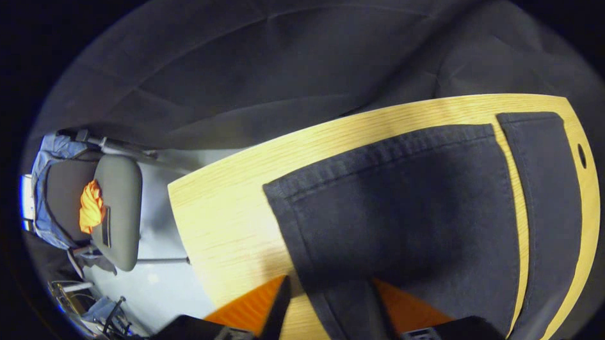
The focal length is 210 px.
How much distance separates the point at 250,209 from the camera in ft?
0.547

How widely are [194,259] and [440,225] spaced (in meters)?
0.231

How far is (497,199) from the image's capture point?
4.87 inches

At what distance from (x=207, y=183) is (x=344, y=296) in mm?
167

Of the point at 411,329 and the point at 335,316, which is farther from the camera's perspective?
the point at 335,316

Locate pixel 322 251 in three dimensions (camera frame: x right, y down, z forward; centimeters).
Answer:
(1.5, 7.0, 14.3)

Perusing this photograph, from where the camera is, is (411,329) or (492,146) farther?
(492,146)

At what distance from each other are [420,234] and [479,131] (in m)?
0.128

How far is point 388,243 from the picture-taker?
0.441 ft

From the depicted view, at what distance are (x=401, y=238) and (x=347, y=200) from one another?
0.054m

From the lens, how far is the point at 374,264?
132 mm

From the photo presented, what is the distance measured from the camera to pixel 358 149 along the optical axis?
154 mm

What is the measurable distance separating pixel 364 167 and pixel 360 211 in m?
0.038

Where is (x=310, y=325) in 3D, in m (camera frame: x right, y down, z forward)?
(0.002, 0.159, 0.135)

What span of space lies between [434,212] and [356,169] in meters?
0.075

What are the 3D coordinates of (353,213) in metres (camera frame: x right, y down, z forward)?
(0.038, 0.037, 0.145)

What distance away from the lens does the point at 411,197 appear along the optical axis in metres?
0.140

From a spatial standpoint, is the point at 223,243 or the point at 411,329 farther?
the point at 223,243

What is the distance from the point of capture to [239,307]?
0.085 m

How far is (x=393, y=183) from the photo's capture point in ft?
0.476

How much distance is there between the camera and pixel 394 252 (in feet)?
0.433
